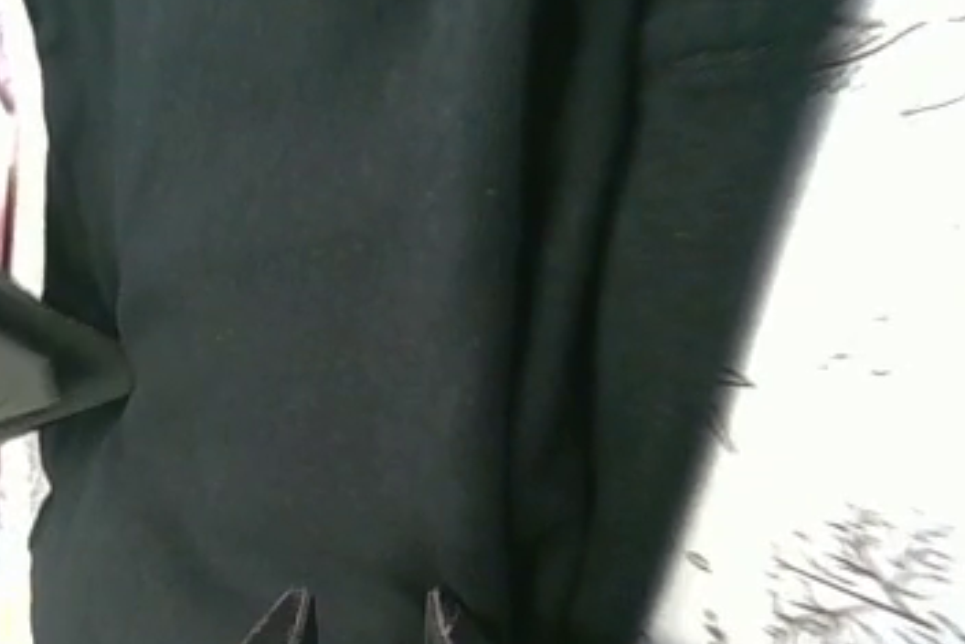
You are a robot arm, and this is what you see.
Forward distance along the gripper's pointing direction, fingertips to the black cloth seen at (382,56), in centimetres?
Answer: around 6.5 centimetres
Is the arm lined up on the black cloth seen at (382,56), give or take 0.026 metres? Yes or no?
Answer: no
